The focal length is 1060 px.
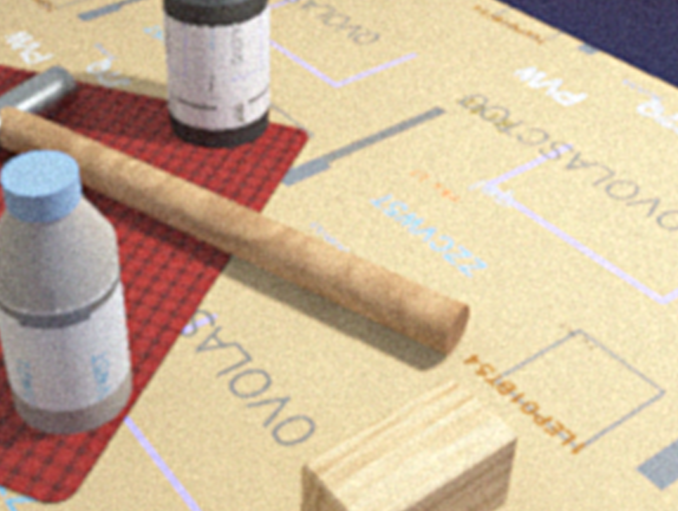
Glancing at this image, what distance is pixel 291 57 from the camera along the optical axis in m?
0.72

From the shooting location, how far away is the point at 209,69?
59.1 centimetres

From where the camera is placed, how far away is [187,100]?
0.61 metres

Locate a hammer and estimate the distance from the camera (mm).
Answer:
(192, 211), 546 mm

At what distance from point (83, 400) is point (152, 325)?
72 millimetres

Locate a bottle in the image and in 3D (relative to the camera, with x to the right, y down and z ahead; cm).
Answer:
(216, 34), at (-6.7, -12.2, 57.7)

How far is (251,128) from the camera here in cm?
62.8

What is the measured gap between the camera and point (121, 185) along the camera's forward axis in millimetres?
565

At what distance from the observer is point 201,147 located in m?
0.63

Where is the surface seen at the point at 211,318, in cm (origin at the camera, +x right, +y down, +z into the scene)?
(-6.2, 3.1, 52.0)

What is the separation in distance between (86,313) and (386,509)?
5.39 inches

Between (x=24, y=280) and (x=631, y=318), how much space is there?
0.29 metres

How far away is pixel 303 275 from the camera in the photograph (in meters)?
0.52

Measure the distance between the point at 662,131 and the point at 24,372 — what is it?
16.18 inches

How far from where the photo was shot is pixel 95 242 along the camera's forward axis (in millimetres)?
414

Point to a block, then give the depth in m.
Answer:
(405, 486), 0.399 m

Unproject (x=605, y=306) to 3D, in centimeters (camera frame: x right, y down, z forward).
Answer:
(12.7, 2.3, 54.0)
